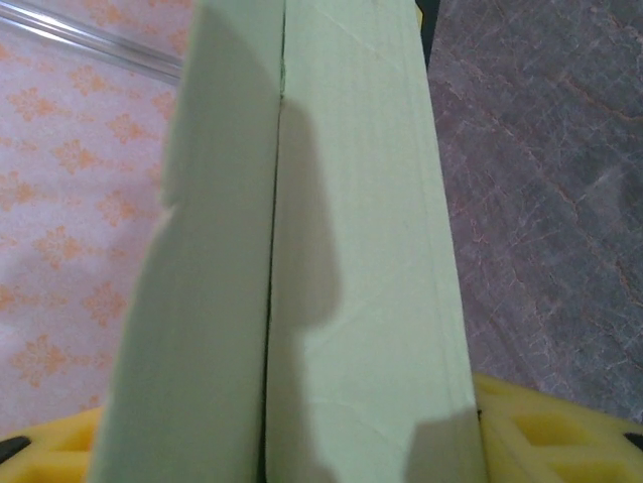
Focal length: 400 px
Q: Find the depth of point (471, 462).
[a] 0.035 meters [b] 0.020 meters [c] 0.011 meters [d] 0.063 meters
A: d
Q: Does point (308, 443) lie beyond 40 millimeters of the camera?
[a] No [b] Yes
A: b
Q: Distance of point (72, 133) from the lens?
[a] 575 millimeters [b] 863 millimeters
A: a
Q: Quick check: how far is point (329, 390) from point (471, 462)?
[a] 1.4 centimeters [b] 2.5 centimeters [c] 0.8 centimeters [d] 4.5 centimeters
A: b
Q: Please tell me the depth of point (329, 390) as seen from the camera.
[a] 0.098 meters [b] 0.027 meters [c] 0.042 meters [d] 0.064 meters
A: d
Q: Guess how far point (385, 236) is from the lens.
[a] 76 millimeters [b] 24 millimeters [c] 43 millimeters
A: a
